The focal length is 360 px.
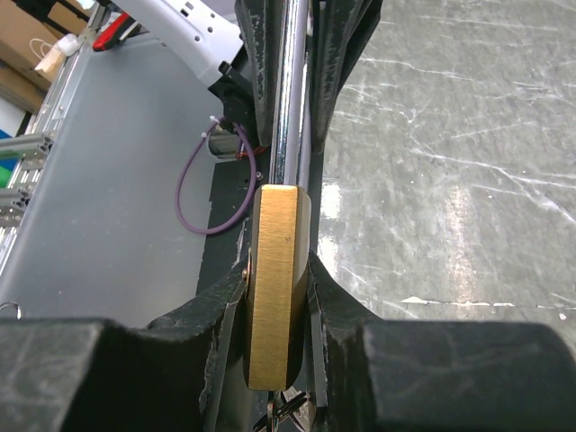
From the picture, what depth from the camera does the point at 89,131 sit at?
2.203 feet

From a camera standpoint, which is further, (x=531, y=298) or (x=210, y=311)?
(x=531, y=298)

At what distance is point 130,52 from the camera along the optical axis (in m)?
0.737

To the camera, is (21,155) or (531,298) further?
(21,155)

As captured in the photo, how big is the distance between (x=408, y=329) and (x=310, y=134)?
10.5cm

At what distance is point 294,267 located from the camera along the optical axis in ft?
0.274

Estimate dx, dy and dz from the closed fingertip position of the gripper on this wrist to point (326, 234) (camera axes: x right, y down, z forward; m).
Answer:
(0.046, 0.007, 0.302)

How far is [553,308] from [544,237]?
0.247ft

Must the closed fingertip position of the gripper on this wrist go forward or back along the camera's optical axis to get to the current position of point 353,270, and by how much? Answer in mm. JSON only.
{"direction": "forward", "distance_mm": 273}

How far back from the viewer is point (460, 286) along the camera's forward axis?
38.2 centimetres

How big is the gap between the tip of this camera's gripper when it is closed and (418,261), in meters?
0.298

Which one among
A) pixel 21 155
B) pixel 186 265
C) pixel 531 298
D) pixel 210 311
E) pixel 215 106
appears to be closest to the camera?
pixel 210 311

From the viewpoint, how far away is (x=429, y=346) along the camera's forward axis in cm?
3.2

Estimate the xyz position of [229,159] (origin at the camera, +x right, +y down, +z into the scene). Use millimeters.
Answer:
(-98, -83, 537)

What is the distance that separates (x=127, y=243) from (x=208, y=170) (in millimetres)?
165

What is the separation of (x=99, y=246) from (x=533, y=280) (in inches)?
22.94

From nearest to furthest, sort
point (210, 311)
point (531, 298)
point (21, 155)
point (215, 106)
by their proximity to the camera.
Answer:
point (210, 311)
point (531, 298)
point (215, 106)
point (21, 155)

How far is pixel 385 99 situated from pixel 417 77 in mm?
55

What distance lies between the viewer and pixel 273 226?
85 millimetres

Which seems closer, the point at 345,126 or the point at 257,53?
the point at 257,53

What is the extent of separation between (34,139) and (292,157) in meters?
0.769

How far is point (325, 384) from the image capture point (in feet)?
0.223

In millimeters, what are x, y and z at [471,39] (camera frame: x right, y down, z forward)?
(256, -254, 508)

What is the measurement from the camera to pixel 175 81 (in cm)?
65.6

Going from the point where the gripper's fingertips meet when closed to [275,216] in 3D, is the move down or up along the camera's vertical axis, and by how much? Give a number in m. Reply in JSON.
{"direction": "up", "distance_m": 0.018}

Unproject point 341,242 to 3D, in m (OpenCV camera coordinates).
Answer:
(0.058, 0.035, 0.441)

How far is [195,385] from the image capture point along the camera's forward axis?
61 millimetres
